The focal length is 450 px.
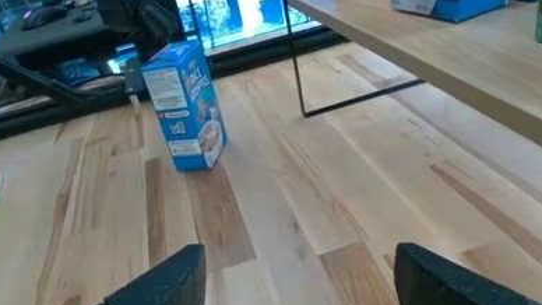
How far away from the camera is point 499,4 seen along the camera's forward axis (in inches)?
12.11

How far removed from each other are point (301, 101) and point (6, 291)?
384 mm

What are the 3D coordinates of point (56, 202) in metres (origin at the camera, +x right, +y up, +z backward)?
(-0.243, -0.056, -0.504)

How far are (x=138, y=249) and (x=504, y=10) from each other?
1.114ft

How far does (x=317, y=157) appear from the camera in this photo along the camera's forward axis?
1.579ft

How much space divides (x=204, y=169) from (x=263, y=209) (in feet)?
0.362

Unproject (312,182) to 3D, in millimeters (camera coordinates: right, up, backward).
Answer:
(40, -30, -441)

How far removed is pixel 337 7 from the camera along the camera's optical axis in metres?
0.404

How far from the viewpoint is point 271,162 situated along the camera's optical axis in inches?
19.23

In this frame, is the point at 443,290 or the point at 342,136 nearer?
the point at 443,290

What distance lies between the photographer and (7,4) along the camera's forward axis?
1652 mm

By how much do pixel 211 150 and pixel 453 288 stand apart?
0.440m

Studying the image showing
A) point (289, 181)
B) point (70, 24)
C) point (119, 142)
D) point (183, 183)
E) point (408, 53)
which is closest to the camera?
point (408, 53)

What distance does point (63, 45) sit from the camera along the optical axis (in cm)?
104.2

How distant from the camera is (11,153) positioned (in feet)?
2.145

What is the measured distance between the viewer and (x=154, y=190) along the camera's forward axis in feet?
1.590

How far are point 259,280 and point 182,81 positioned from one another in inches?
8.48

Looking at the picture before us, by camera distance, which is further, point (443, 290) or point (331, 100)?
point (331, 100)

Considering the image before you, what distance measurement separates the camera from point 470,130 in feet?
1.534

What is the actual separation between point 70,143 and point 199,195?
287 millimetres

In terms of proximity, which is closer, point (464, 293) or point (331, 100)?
point (464, 293)

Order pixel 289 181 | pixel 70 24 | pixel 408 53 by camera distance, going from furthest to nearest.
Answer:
1. pixel 70 24
2. pixel 289 181
3. pixel 408 53

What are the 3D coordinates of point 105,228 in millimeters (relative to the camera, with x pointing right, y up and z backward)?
(-164, -75, -440)
